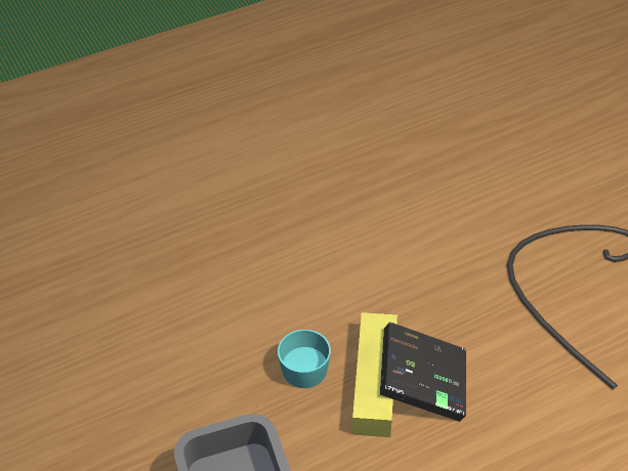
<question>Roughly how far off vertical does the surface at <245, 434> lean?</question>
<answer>About 0°.</answer>
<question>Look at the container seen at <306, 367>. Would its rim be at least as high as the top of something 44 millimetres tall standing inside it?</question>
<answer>No.</answer>
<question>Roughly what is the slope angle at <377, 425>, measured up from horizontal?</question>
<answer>About 90°.</answer>
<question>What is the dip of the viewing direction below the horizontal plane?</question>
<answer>About 47°.</answer>
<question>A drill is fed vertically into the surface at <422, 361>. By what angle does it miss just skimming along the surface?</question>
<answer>About 65°.</answer>
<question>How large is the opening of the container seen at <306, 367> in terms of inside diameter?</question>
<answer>About 47 millimetres.</answer>
